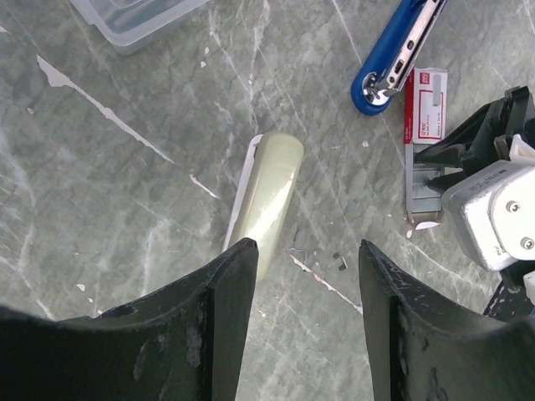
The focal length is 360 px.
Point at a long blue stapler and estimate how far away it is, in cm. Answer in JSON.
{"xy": [378, 83], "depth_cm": 29.9}
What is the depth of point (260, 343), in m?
0.29
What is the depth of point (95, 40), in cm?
23.4
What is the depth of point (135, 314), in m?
0.07
